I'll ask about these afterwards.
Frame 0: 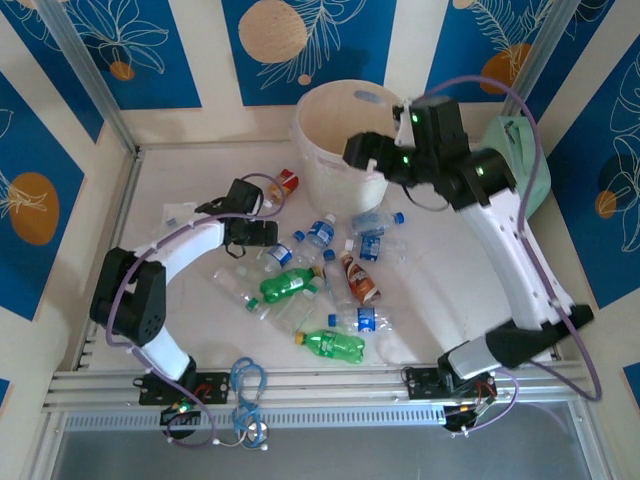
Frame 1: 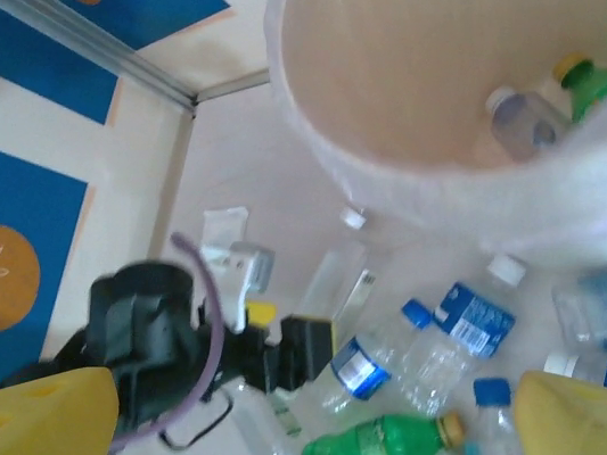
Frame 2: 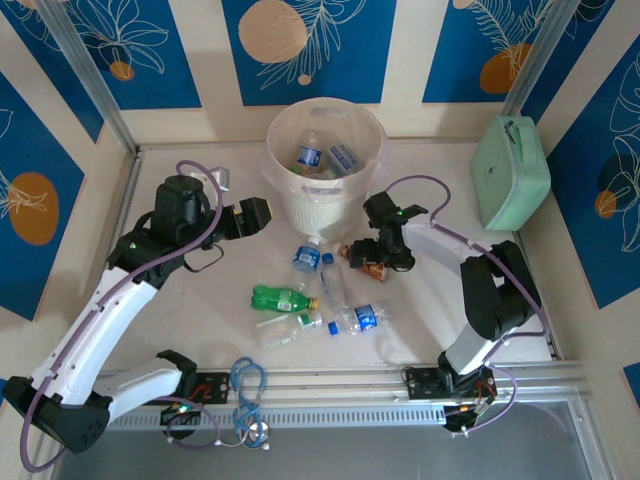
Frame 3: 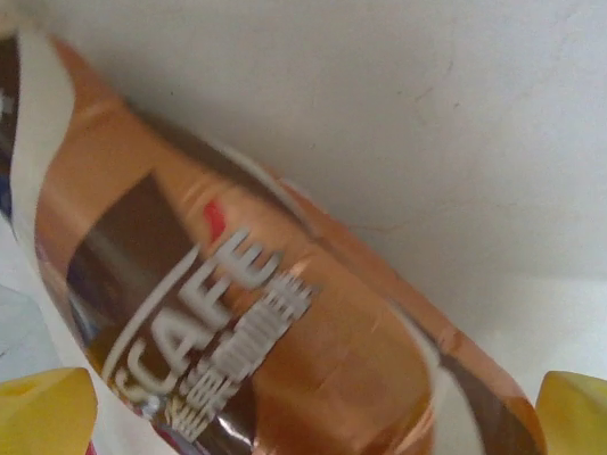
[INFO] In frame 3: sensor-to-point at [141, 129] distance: 8.5 cm
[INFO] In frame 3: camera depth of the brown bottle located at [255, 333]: 7.4 cm
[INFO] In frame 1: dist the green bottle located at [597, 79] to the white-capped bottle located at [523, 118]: 6.8 cm
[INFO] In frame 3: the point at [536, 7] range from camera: 9.8 cm
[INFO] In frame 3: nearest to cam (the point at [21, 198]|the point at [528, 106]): The point at [21, 198]
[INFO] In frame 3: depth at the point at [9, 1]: 11.4 cm
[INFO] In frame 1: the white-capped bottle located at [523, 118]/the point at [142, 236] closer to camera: The white-capped bottle located at [523, 118]
